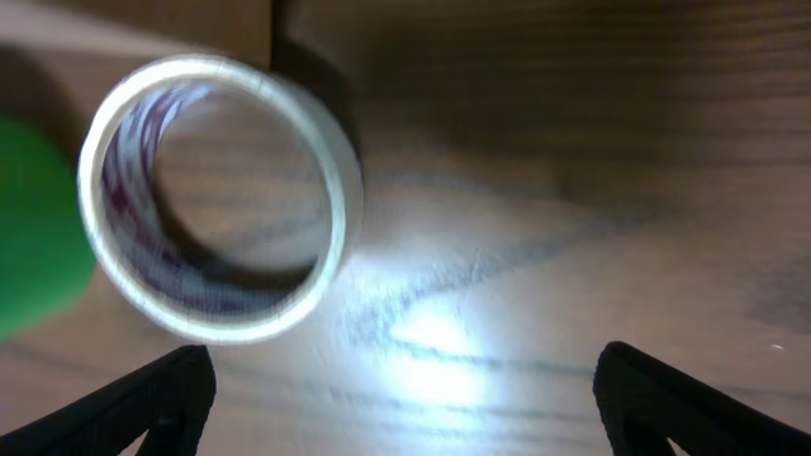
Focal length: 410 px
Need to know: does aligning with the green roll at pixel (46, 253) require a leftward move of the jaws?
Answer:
Yes
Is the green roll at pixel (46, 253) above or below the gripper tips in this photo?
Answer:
In the photo, the green roll at pixel (46, 253) is above the gripper tips.
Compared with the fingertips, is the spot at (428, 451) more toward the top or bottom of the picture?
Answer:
The spot at (428, 451) is closer to the bottom edge than the fingertips.
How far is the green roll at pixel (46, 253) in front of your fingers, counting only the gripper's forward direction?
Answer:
About 0.055 metres, forward only.
